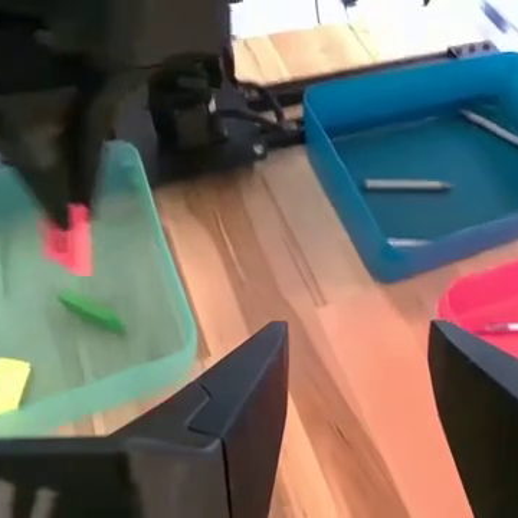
[request] Distance the end effector must still advance to come level with the red eraser at (71,241)?
[reply] 12 cm
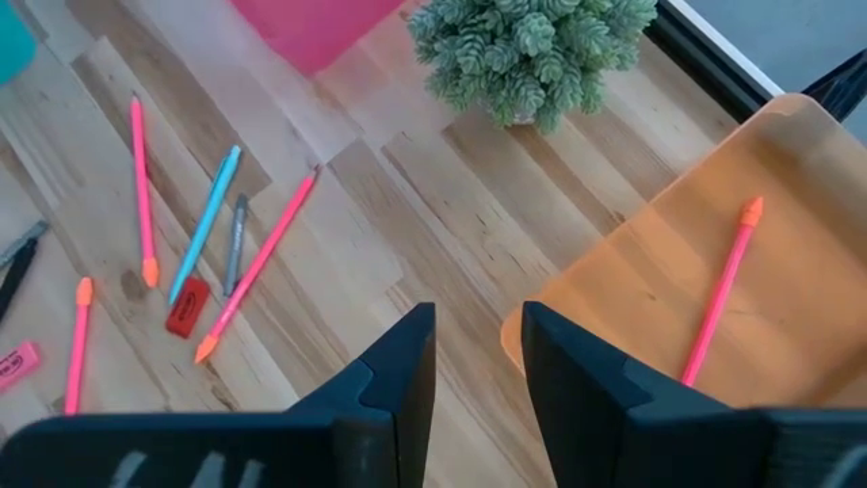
[request] Distance the end effector must still advance to come level with the orange bin at (637,258)?
[reply] 22 cm
